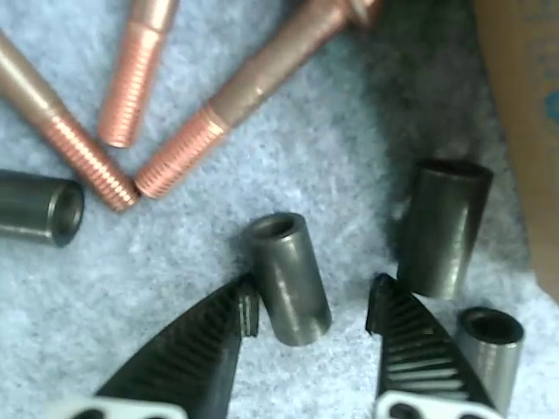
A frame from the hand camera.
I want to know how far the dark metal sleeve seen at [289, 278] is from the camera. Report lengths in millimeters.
100

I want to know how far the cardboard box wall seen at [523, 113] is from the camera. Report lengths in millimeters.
85

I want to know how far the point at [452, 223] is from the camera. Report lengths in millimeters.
97

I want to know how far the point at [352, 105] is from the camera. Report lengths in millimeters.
100

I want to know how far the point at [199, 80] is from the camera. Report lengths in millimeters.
98

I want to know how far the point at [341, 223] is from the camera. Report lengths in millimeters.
113

